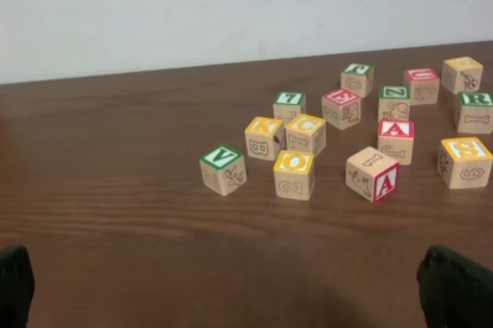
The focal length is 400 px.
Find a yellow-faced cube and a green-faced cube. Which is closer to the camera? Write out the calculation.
Yellow-faced cube: at (465, 161), depth ≈ 31.4 cm
Green-faced cube: at (223, 168), depth ≈ 35.2 cm
Depths: 31.4 < 35.2
Closer to the camera: yellow-faced cube
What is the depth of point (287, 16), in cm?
58.2
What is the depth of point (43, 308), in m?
0.291
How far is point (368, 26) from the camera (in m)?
0.574
